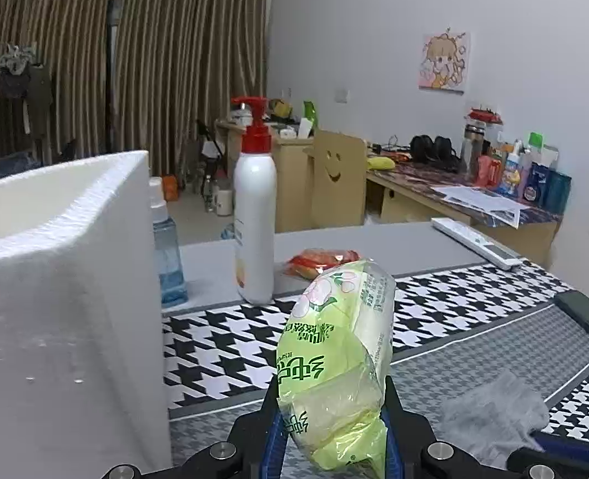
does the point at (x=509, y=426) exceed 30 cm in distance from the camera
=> no
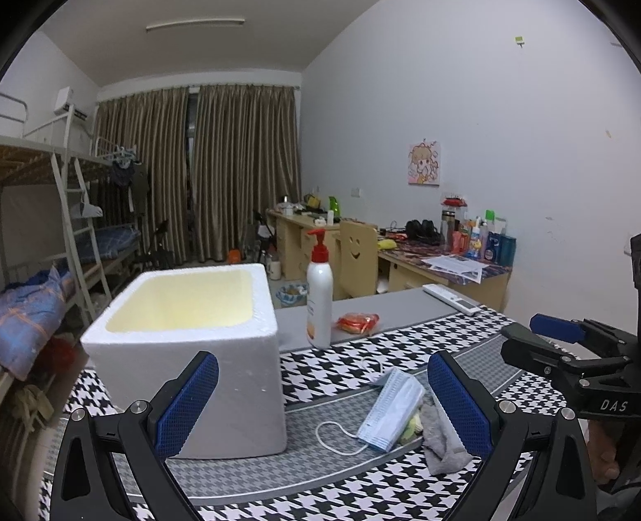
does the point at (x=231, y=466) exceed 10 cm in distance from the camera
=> yes
